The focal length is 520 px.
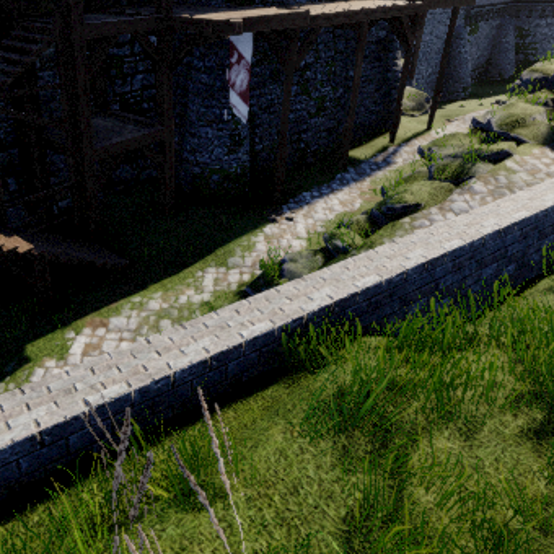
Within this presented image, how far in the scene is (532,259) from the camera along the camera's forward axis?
8.38 metres

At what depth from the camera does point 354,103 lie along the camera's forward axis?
64.4ft

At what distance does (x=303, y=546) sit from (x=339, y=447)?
826 mm

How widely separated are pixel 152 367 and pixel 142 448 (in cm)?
64

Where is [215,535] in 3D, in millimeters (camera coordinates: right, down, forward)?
(-386, 1508, 3210)

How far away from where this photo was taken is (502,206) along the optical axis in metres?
7.79

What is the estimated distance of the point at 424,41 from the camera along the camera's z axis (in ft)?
119

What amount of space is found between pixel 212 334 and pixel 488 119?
664 inches

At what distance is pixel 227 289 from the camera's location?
43.1 ft

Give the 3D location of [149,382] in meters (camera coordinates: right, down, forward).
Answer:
(-1.04, 0.84, 4.16)

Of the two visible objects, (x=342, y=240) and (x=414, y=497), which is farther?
(x=342, y=240)

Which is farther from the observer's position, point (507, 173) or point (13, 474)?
point (507, 173)

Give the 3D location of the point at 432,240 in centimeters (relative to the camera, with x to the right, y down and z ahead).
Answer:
(180, -47, 673)

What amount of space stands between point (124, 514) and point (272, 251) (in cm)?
1135

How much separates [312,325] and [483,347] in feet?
5.25

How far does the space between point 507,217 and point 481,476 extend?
15.5ft

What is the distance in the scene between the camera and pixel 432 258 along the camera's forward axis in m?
6.35

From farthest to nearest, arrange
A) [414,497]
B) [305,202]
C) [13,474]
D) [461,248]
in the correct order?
1. [305,202]
2. [461,248]
3. [13,474]
4. [414,497]

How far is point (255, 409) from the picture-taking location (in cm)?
464

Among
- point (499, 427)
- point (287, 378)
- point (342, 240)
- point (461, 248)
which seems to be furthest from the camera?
point (342, 240)

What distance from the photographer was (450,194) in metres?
14.9

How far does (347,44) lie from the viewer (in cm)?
2201

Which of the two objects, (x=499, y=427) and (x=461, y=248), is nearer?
(x=499, y=427)
